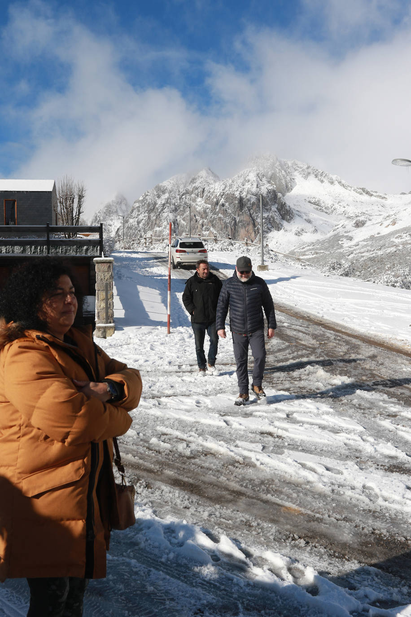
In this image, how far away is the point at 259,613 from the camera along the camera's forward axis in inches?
102

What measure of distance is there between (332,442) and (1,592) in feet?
11.1

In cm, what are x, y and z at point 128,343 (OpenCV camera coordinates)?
(-173, 79, 1047)

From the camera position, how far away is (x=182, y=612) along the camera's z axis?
102 inches

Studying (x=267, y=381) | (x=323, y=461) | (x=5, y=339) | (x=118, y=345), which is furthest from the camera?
(x=118, y=345)

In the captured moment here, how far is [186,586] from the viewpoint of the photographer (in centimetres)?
279

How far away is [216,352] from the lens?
328 inches

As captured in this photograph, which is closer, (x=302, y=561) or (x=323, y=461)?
(x=302, y=561)

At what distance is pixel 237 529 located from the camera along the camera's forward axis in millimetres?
3391

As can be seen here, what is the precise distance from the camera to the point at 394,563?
9.93 ft

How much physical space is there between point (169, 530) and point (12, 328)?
2185 mm

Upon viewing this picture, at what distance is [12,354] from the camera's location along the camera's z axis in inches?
70.1

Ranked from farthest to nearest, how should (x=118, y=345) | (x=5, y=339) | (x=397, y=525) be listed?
(x=118, y=345)
(x=397, y=525)
(x=5, y=339)

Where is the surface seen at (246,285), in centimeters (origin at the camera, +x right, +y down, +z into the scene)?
(56, -31, 649)

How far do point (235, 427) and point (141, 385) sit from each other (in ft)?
11.4

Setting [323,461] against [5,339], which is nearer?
[5,339]

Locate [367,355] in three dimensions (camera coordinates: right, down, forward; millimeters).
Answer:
(3188, 930, 9195)

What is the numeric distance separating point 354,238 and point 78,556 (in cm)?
6638

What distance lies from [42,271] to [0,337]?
0.33 metres

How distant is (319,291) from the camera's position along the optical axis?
18.4 meters

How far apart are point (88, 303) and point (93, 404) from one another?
9652 millimetres

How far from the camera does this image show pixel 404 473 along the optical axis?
426 cm

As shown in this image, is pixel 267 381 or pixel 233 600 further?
pixel 267 381
